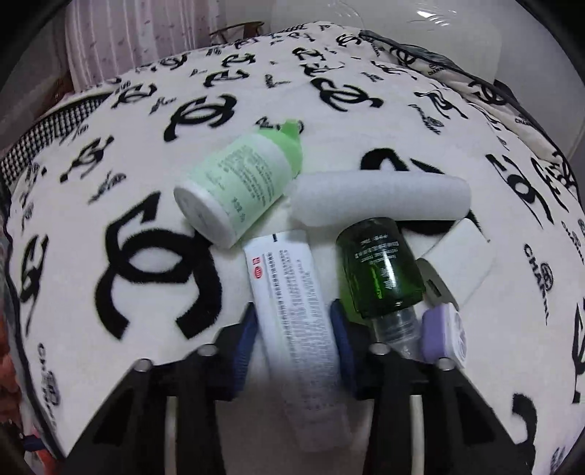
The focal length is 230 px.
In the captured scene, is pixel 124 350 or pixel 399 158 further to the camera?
pixel 399 158

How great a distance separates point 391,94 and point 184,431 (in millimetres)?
380

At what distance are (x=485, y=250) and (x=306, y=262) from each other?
0.382 ft

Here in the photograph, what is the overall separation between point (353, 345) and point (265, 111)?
0.227 meters

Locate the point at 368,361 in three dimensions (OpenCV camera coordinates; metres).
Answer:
(0.027, 0.039, 0.073)

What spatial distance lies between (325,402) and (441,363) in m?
0.049

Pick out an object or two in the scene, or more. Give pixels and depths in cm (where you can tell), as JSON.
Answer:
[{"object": "pale green bottle", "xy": [238, 186], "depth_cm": 10.5}, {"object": "patterned blanket", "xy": [154, 256], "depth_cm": 11.5}, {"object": "white tube", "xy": [293, 303], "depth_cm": 9.9}, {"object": "dark green glass bottle", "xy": [380, 267]}, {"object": "foam roll", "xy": [377, 199], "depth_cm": 11.1}]

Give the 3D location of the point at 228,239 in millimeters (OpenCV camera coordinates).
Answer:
(-33, -7, 110)

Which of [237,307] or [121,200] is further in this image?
[121,200]

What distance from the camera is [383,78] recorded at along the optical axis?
29.3 cm

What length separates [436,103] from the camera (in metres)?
0.241

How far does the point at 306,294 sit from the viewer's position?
0.101 meters

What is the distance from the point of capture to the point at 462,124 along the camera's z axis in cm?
21.3

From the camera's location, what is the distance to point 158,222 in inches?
5.06

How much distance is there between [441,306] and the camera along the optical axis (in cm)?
9.0

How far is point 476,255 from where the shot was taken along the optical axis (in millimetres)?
104

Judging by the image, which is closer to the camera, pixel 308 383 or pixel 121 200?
pixel 308 383

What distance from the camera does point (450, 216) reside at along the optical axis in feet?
0.386
